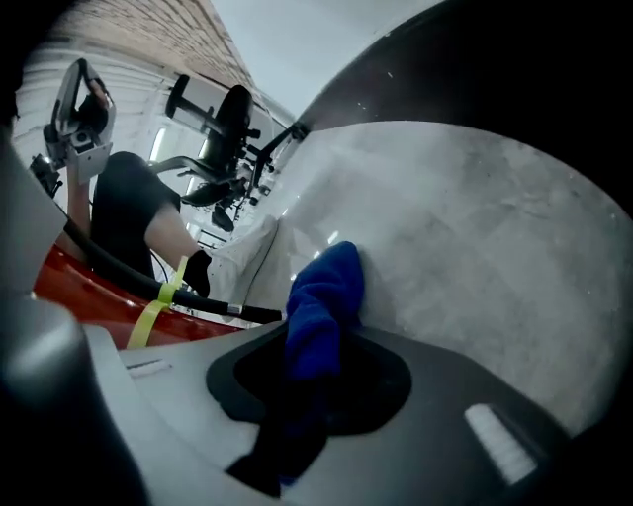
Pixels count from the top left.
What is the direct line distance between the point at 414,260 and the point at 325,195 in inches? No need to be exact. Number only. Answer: 7
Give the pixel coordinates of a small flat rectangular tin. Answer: not in view
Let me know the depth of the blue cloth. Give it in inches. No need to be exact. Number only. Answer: 4
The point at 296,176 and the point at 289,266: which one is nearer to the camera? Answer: point at 289,266
